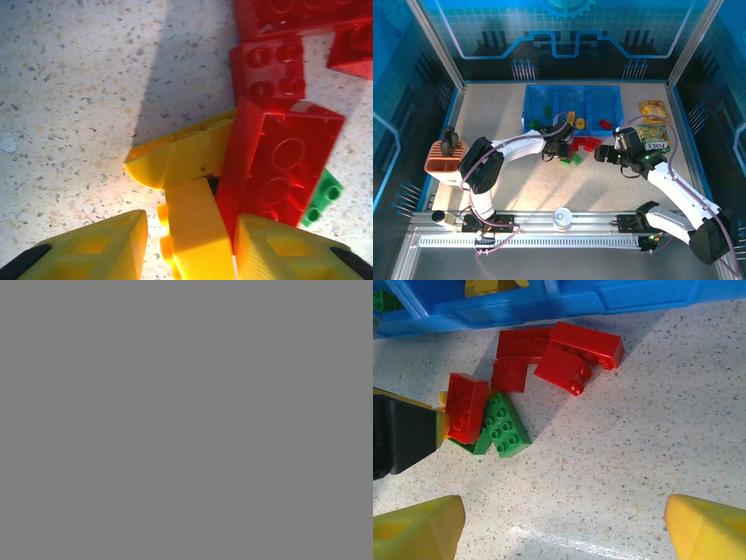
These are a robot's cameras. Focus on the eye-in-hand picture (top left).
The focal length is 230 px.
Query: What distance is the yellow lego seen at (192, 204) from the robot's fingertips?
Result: Approximately 0.011 meters.
